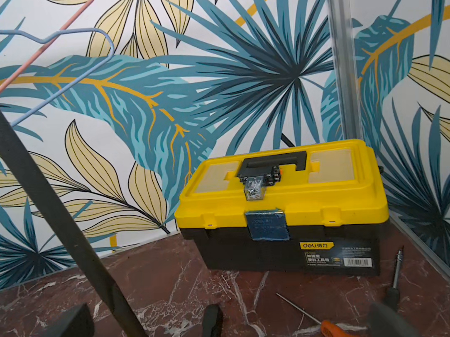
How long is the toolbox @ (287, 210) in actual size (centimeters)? 33.5 cm
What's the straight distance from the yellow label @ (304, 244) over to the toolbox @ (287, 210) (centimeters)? 8.0 cm
